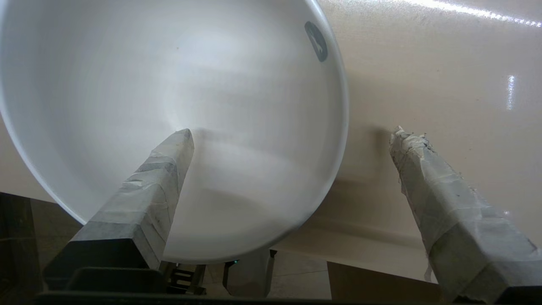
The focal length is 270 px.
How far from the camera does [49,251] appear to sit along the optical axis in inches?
58.54

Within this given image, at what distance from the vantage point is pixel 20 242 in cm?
147.2

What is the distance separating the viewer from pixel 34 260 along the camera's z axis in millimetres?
1522

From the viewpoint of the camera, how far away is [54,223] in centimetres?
143.1

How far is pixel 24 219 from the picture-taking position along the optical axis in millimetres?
1398

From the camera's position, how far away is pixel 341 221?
0.533 ft

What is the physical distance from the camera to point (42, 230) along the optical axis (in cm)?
145.2
